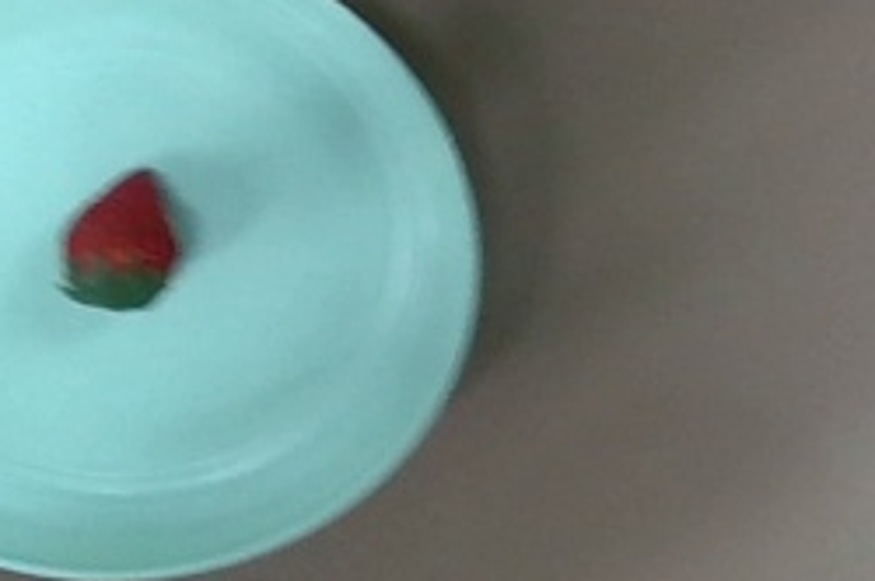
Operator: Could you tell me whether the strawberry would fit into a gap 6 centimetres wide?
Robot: yes
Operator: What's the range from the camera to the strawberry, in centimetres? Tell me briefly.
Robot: The camera sees the strawberry at a depth of 36 centimetres.
